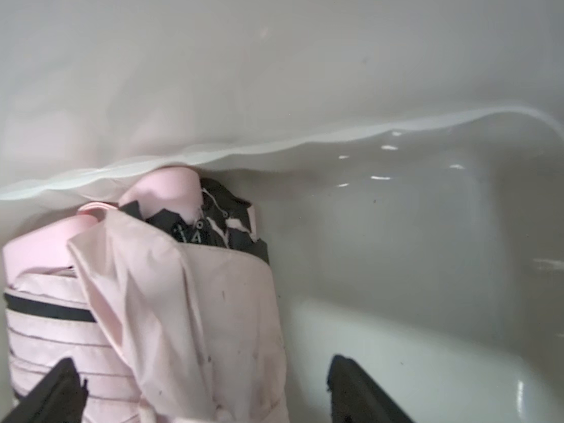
What depth does the camera see the surface at (50, 385) at, in metres? Reply in plain English. -> It's roughly 0.074 metres from the lens.
Determine the distance from the surface at (471, 246) to the surface at (509, 359). In metres, please. Reply in plain English. -> About 0.045 metres.
how far away is the surface at (61, 294) from the surface at (327, 282)
In metres, please. Reply in plain English. -> It's about 0.130 metres.
the surface at (61, 294) further from lens than the surface at (471, 246) -> No
Can you tell me which is farther away, the surface at (327, 282) or the surface at (198, 259)? Reply in plain English. -> My answer is the surface at (327, 282).
How far off is the surface at (231, 272) from whoever took this picture, in metres? Reply in plain English. -> Roughly 0.129 metres.
The surface at (509, 359) is less than 0.31 metres from camera, true? -> Yes
Distance of the surface at (50, 385) relative to the surface at (231, 272), in metres? Reply in plain English. -> Just about 0.067 metres.
